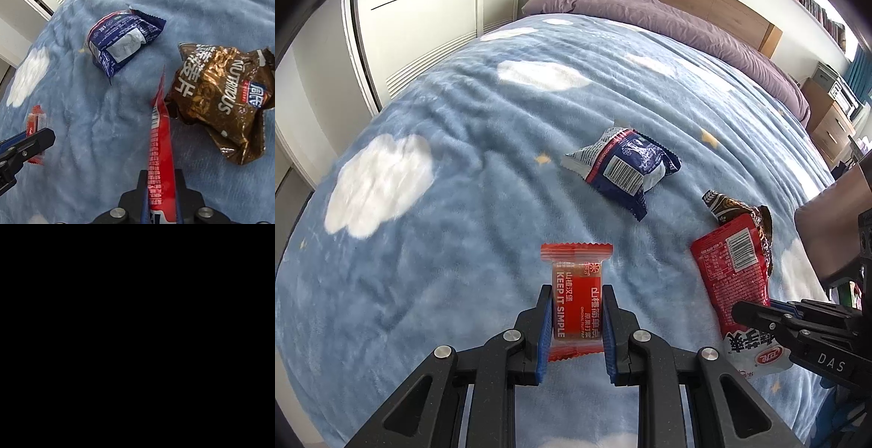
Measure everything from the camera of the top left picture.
Estimate how far the dark blue wrapper at x=123, y=40 lies from the brown foil bag at x=228, y=97 in the physical scene. (Unit: cm)
Answer:
12.2 cm
Tell me how far it is between the spot at pixel x=99, y=205 and the spot at pixel x=164, y=163. (Unit: cm)
Answer:
8.9 cm
Give me the range from the camera to the dark blue wrapper at x=123, y=40. (Unit: cm)
Answer:
18.2 cm
Does the spot at pixel x=26, y=110 appear deeper in the image than the brown foil bag at x=228, y=97? Yes or no?
Answer:
Yes
So how far away from us is the spot at pixel x=164, y=163 in this picture in cm?
Answer:
10.1 cm
What depth would a depth sensor at the camera report for the spot at pixel x=40, y=162 in cm?
Answer:
17.4 cm
